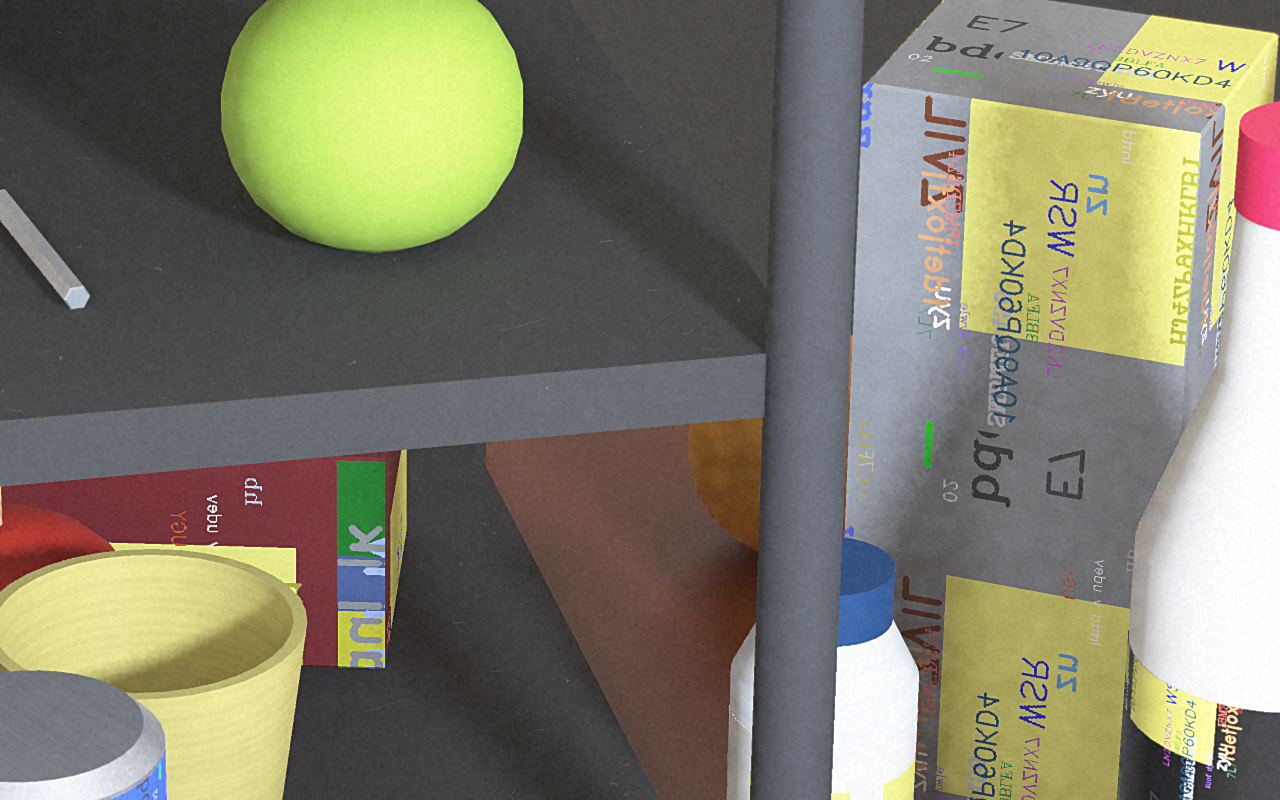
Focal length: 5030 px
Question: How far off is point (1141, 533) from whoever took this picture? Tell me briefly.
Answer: Approximately 103.9 centimetres.

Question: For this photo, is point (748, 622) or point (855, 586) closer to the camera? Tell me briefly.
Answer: Point (855, 586) is nearer the lens.

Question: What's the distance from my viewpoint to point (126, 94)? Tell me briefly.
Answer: Roughly 114.7 centimetres from the viewpoint.

